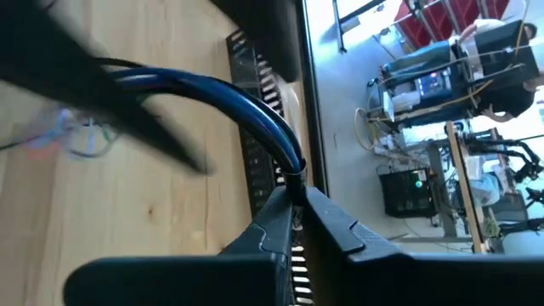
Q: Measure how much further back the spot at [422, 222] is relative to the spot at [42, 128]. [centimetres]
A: 308 cm
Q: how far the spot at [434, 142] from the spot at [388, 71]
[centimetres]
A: 107 cm
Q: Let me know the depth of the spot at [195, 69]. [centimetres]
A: 36 cm
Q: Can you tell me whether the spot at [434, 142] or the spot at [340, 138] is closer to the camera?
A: The spot at [340, 138]
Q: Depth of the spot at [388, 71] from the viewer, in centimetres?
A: 349 cm
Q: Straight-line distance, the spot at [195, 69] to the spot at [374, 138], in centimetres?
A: 319 cm
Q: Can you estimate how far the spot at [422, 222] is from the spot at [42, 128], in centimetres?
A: 378 cm
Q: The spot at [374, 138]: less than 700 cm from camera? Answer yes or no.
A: Yes
